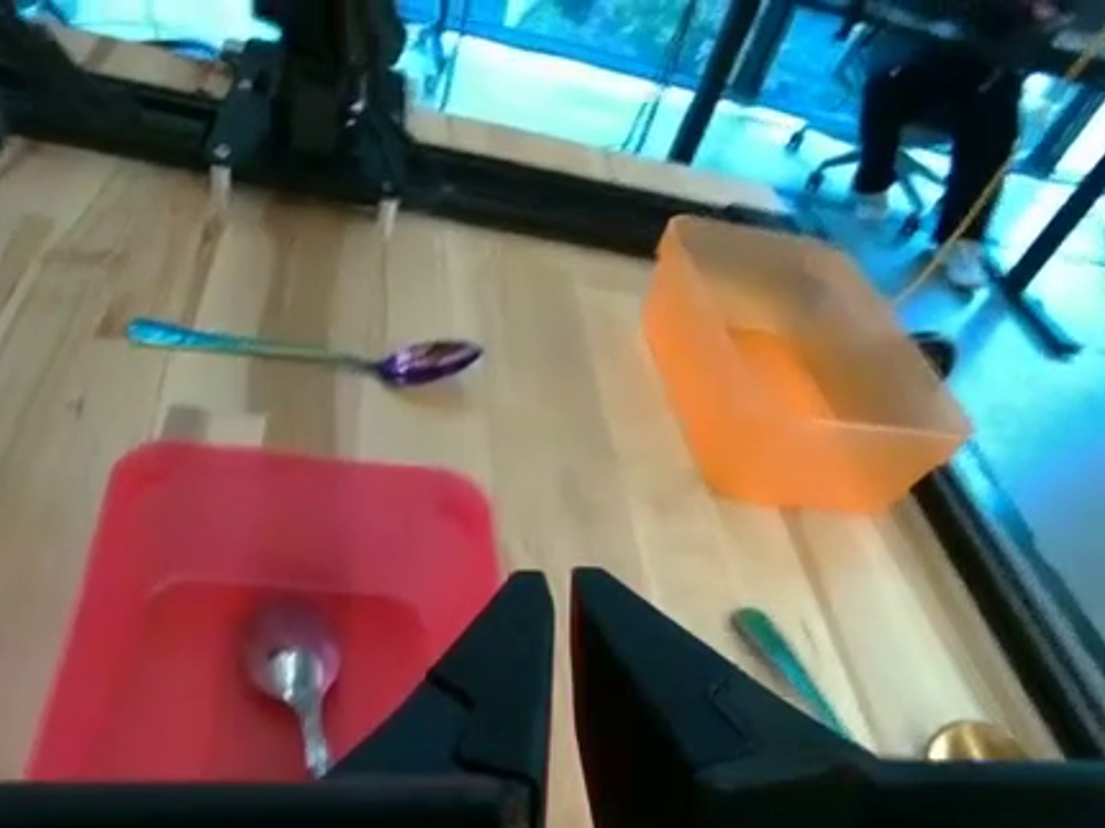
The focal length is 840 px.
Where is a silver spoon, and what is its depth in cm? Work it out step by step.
Pixel: (293, 657)
Opposite edges: (280, 701), (340, 662)
Apparent span = √((340 - 280)² + (701 - 662)²) = 72 px
Physical span ≈ 2.5 cm
Depth = focal length × physical span / apparent span = 840 × 2.5 / 72 = 29.2 cm
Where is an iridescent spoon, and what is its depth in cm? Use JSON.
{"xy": [424, 362], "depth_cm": 43.4}
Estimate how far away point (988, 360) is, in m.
2.615
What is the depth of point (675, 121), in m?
2.862
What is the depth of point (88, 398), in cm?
37.3
